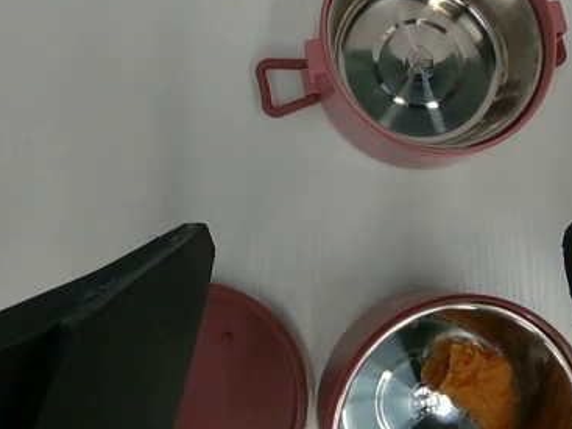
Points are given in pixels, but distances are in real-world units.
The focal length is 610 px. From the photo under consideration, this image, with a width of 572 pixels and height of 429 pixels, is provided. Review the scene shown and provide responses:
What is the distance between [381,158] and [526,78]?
0.347 ft

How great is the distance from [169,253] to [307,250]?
0.272m

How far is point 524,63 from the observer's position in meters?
0.364

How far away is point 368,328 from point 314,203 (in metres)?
0.108

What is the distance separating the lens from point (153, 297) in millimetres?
122

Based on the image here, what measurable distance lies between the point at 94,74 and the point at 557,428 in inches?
13.74

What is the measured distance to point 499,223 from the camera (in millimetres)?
401

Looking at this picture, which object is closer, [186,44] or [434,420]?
[434,420]

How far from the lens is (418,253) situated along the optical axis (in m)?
0.399

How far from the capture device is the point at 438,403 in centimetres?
37.9

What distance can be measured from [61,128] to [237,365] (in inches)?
7.21

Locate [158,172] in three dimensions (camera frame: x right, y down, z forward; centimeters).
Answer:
(-7.9, -2.7, 39.9)

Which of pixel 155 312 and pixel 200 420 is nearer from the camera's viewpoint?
pixel 155 312

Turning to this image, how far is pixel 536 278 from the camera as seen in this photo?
400mm

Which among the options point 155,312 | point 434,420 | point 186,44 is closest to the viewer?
point 155,312

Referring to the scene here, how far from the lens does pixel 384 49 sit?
0.398 m

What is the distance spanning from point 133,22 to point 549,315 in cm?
33.8

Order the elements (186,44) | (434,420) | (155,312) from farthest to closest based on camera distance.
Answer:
(186,44)
(434,420)
(155,312)

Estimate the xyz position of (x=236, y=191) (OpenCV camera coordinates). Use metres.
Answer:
(-0.031, -0.015, 0.399)

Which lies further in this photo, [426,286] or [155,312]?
[426,286]

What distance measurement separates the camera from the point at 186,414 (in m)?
0.387

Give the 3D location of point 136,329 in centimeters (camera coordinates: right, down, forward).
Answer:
(-2.6, 2.0, 11.4)

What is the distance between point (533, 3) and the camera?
35.0cm
